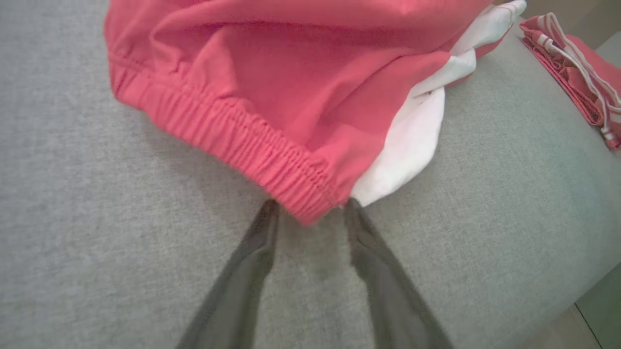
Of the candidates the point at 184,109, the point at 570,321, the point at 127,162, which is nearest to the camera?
the point at 184,109

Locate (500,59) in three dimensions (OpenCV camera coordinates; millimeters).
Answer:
(213, -142, 256)

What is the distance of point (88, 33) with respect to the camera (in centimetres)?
12.9

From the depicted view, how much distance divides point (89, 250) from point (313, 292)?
9.3cm

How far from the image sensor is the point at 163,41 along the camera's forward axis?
8.5cm

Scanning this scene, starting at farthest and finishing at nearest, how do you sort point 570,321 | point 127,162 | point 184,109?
1. point 570,321
2. point 127,162
3. point 184,109

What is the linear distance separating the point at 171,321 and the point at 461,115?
0.227 meters

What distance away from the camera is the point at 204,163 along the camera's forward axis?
0.376ft

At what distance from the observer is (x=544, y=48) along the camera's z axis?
29.9cm

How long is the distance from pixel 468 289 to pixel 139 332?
0.164 meters

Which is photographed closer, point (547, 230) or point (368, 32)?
point (368, 32)

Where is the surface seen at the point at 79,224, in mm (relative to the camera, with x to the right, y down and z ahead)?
(-92, 16, 91)

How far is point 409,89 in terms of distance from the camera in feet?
0.498

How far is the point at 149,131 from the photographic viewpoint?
0.113m

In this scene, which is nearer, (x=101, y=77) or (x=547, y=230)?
(x=101, y=77)

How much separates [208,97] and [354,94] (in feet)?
0.261

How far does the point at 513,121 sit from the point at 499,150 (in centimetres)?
5.0

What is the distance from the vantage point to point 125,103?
0.091m

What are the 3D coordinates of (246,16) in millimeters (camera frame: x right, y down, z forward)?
(-24, -65, 89)

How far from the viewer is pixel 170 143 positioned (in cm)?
11.3

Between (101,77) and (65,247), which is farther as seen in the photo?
(101,77)

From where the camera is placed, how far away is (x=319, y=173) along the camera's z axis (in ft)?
0.301

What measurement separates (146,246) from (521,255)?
0.726 ft
